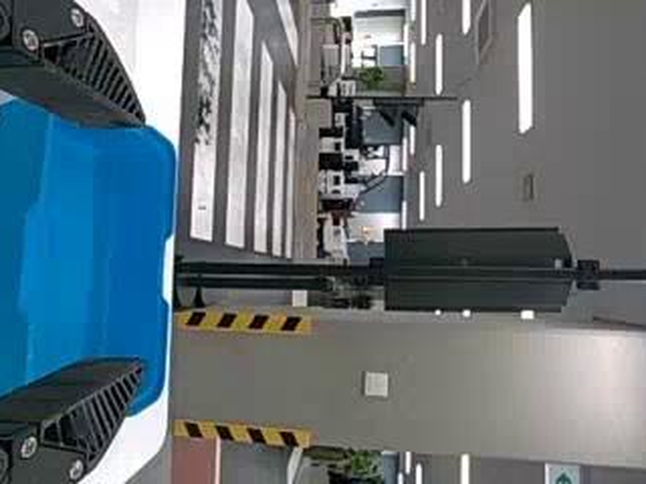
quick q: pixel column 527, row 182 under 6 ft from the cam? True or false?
false
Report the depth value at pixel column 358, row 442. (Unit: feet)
7.9
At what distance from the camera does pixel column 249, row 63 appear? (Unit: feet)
13.0
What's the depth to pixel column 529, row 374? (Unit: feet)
7.7
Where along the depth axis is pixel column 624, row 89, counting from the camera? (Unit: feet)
9.3
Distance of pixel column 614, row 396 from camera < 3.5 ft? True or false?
false
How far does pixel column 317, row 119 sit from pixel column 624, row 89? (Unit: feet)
16.3
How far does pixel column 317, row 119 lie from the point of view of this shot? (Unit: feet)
23.9
